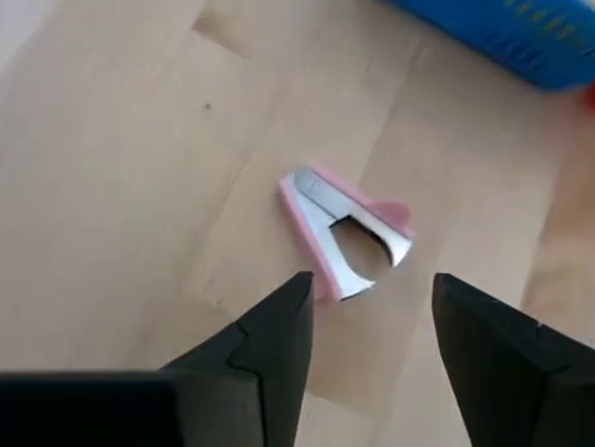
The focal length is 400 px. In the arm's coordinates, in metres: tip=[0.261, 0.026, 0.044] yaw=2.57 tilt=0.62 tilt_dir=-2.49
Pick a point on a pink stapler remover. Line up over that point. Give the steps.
Pink stapler remover: at (343, 232)
Going straight down, the gripper lands at: (331, 299)
Error right in the image ≈ 0.006 m
Error up in the image ≈ 0.028 m
Image right, in the arm's axes = (cos(yaw), sin(yaw)) = (cos(2.57), sin(2.57)) = (-0.841, 0.541)
Image up, in the arm's axes = (-sin(yaw), cos(yaw)) = (-0.541, -0.841)
Move = error right × image right + error up × image up = 0.006 × (-0.841, 0.541) + 0.028 × (-0.541, -0.841) = (-0.020, -0.020) m
New position = tip + move = (0.261, 0.026) + (-0.020, -0.020) = (0.241, 0.006) m
Length of the move = √((-0.020)² + (-0.020)²) = 0.028 m
Lined up already (within 0.02 m)? 0.028 ≥ 0.02, so no
